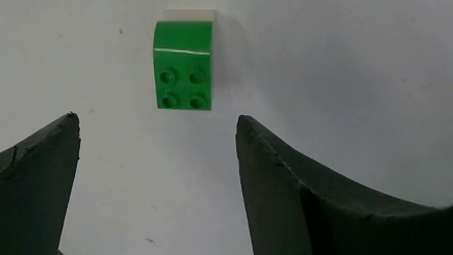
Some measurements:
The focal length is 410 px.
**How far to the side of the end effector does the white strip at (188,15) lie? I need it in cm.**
right by 1.5

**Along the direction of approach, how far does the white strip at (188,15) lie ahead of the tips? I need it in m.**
0.103

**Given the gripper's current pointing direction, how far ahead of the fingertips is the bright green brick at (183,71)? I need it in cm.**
6.2

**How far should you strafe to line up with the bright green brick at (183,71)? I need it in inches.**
right by 0.5

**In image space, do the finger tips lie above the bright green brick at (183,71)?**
no

